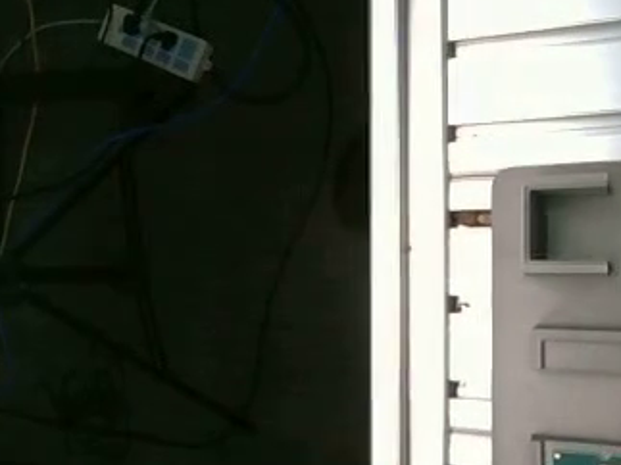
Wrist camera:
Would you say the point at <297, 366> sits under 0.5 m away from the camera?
no
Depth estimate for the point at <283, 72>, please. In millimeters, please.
It's 1223 mm away.
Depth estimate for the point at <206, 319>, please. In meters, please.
I'd say 1.256 m.
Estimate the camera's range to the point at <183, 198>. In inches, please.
It's about 50.5 in away.
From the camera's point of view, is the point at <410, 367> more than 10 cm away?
yes
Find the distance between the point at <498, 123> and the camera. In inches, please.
Its depth is about 13.5 in.
